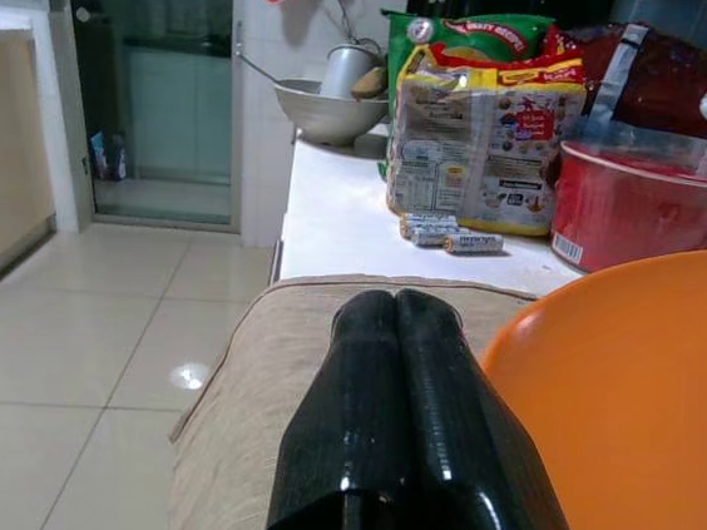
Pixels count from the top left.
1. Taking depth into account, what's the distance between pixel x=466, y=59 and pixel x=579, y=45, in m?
approximately 0.104 m
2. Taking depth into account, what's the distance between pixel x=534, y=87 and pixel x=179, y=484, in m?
approximately 0.364 m
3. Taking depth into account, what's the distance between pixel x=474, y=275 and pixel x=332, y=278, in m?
approximately 0.108 m
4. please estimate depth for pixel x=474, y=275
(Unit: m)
approximately 0.361 m
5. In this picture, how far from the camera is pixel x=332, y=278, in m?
approximately 0.318 m
